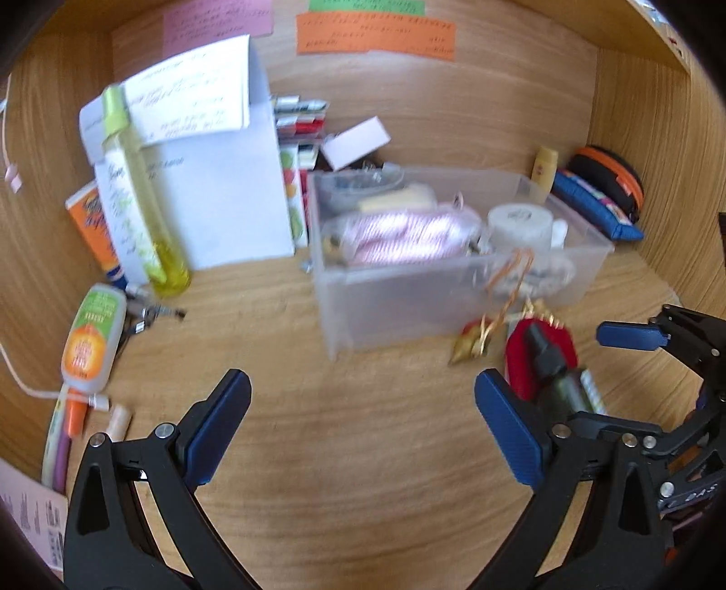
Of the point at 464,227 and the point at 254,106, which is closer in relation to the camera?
the point at 464,227

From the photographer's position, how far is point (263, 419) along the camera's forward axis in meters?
0.156

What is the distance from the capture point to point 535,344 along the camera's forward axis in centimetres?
15.0

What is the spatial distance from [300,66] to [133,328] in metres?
0.347

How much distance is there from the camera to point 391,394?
0.170 meters

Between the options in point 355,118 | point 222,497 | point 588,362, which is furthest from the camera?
point 355,118

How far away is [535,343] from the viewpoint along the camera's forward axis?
0.494ft

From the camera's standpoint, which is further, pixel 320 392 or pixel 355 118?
pixel 355 118

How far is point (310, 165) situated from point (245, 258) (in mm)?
118

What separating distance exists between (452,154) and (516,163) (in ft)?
0.423

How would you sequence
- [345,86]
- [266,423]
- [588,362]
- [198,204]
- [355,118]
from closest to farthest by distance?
1. [266,423]
2. [588,362]
3. [198,204]
4. [345,86]
5. [355,118]

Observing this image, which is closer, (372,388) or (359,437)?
(359,437)

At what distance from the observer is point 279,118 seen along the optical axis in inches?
7.80

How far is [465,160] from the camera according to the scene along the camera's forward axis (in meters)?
0.374

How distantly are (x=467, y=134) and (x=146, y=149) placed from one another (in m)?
0.407

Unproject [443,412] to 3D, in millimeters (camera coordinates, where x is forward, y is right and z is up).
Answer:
(160, 50, -74)

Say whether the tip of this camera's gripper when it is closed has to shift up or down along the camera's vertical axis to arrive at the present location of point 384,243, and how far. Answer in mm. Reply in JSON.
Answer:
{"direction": "up", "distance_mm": 61}

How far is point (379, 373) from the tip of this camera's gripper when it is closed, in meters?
0.056

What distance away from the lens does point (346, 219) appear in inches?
5.87

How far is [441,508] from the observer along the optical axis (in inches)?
4.50

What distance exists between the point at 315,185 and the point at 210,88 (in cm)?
13.1

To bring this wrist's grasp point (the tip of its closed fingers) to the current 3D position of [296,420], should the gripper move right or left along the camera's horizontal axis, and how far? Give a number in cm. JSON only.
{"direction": "left", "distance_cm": 4.1}

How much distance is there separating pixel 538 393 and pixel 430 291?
90mm

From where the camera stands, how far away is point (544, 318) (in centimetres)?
17.4

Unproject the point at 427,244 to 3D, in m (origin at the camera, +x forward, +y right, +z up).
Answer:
(0.134, 0.031, 0.025)

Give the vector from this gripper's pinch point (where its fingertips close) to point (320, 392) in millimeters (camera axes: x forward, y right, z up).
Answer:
(41, -28, -28)

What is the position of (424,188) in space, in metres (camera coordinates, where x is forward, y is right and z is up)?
(0.236, 0.055, 0.097)
